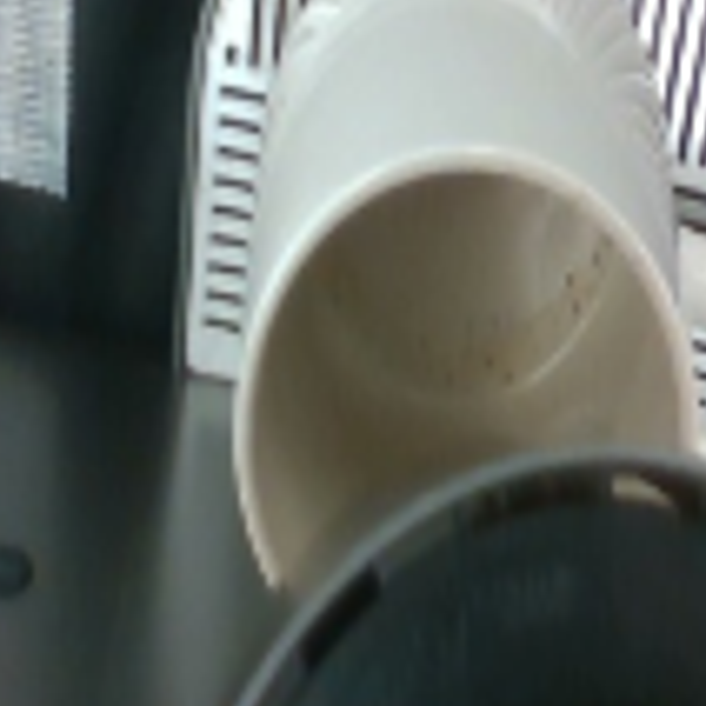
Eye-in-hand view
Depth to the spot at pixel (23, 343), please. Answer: 43.9 centimetres
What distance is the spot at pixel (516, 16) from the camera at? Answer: 36.5 centimetres
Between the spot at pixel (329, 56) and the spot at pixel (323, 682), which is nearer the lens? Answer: The spot at pixel (323, 682)
